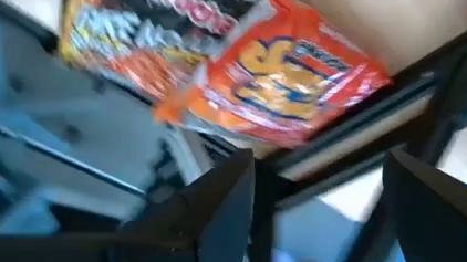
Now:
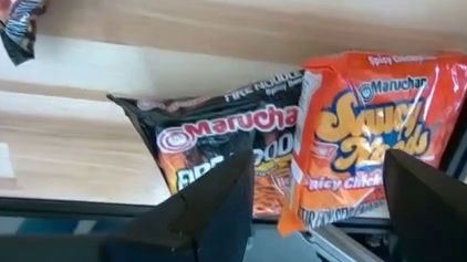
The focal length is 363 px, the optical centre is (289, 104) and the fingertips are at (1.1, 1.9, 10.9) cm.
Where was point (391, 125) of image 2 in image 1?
[299, 85]
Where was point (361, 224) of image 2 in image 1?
[219, 144]
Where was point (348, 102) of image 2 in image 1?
[283, 48]
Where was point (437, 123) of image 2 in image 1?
[334, 105]
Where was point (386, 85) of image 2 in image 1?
[318, 54]
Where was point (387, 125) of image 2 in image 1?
[297, 84]
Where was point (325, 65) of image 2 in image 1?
[287, 7]
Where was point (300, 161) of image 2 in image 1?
[210, 69]
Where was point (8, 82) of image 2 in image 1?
out of view
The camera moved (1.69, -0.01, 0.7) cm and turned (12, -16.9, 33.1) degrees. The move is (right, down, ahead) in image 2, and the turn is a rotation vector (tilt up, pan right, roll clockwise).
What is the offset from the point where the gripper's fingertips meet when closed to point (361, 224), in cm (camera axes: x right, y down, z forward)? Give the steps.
In image 1: (219, 144)
Lens distortion: small
Without the rotation = (219, 144) rotated by (-12, 16.9, -33.1) degrees = (378, 223)
Parallax in x = 378 - 361 = 17 px
Pixels from centre = 378 - 289 = 89 px
Depth = (focal length · move right - pixels from centre · move ahead) / parallax = (363 · 1.69 - 89 · 0.7) / 17 = (613.47 - 62.3) / 17 = 551.17 / 17 = 32.4 cm
Right of the camera = (x - centre x) · depth / focal length = (361 - 289) · 32.4 / 363 = 6.4 cm
Down from the camera = (y - centre y) · depth / focal length = (224 - 104) · 32.4 / 363 = 10.7 cm
From the fingertips = (right, down, depth) - fingertips = (6.4, 10.7, 32.4) - (1.1, 1.9, 10.9) = (5.3, 8.8, 21.5) cm
Would closing now pinch that exact spot? no
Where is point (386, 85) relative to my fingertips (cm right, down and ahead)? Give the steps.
In image 1: (318, 54)
Lens distortion: small
Without the rotation = (318, 54) rotated by (-12, 16.9, -33.1) degrees = (412, 87)
Parallax in x = 412 - 386 = 26 px
Pixels from centre = 412 - 289 = 123 px
Depth = (focal length · move right - pixels from centre · move ahead) / parallax = (363 · 1.69 - 123 · 0.7) / 26 = (613.47 - 86.1) / 26 = 527.37 / 26 = 20.3 cm
Right of the camera = (x - centre x) · depth / focal length = (386 - 289) · 20.3 / 363 = 5.4 cm
Down from the camera = (y - centre y) · depth / focal length = (85 - 104) · 20.3 / 363 = -1.1 cm
From the fingertips = (right, down, depth) - fingertips = (5.4, -1.1, 20.3) - (1.1, 1.9, 10.9) = (4.3, -3.0, 9.4) cm
Would closing now pinch that exact spot? no
